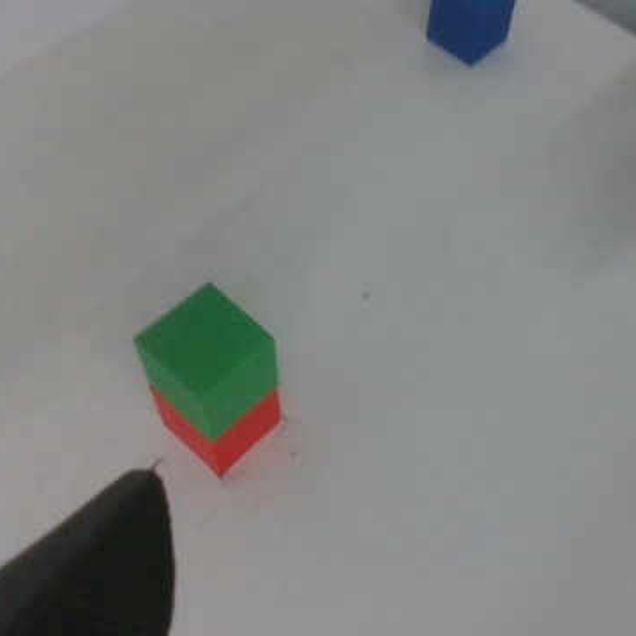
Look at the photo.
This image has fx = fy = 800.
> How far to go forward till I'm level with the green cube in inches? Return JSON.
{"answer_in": 10.7}
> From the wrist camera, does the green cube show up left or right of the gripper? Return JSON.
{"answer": "left"}
